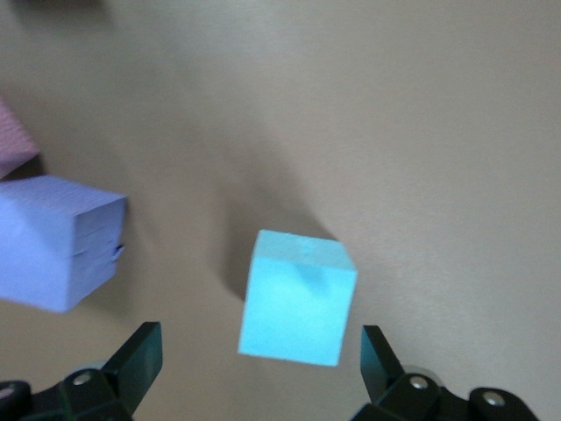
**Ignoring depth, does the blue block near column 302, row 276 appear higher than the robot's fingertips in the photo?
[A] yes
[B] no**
A

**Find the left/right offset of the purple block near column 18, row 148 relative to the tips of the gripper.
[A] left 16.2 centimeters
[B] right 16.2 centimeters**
A

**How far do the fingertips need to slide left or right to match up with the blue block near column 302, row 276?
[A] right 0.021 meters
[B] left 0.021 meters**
A

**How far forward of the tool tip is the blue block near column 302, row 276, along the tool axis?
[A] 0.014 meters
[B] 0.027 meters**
B

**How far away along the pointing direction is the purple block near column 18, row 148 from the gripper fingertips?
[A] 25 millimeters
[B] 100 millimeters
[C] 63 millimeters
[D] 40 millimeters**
C

